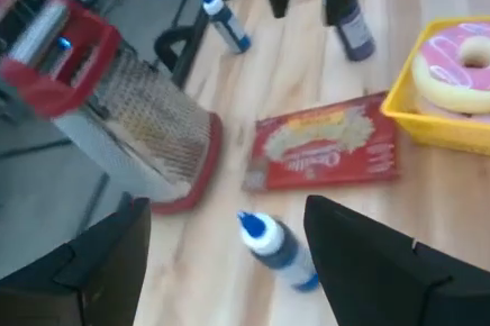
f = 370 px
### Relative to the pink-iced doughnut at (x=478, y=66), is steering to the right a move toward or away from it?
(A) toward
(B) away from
(A) toward

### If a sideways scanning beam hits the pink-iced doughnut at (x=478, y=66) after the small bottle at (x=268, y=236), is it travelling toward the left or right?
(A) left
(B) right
(B) right

